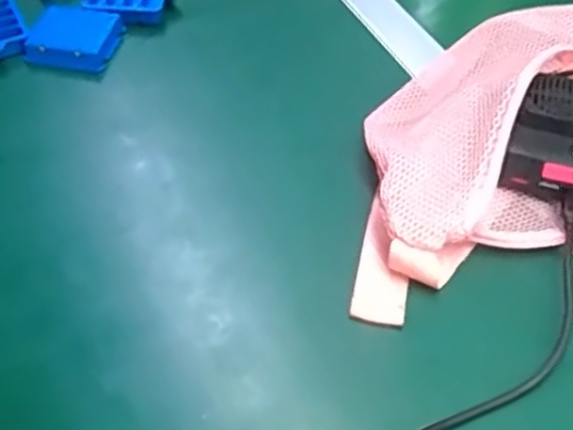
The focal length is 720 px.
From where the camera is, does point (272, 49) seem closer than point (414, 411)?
No

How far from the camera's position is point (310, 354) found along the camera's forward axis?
40.6 centimetres

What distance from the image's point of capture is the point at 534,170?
0.47 metres

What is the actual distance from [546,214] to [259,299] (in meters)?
0.20

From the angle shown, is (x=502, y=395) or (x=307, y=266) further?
(x=307, y=266)

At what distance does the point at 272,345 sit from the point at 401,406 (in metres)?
0.08

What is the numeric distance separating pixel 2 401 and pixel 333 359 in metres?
0.18

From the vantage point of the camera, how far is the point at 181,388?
1.262ft

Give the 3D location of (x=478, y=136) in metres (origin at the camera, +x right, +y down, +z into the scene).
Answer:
(0.118, -0.048, 0.466)

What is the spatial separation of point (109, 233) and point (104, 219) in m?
0.01

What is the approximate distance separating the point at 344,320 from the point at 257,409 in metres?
0.08

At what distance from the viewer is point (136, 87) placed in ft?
1.81

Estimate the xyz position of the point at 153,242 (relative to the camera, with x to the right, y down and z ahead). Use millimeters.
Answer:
(-85, 17, 452)

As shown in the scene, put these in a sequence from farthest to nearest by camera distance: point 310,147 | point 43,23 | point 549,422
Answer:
point 43,23, point 310,147, point 549,422

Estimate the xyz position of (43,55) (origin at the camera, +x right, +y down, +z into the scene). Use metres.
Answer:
(-0.192, -0.126, 0.557)

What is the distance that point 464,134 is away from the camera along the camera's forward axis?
47.1cm

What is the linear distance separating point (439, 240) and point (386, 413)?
110mm

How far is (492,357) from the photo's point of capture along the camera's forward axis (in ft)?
1.33

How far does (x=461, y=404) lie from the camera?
1.271 ft

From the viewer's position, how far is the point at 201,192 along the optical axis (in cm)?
48.2

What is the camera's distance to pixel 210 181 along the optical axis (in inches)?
19.35

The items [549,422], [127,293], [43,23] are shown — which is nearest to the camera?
[549,422]

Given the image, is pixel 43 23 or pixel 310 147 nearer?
pixel 310 147
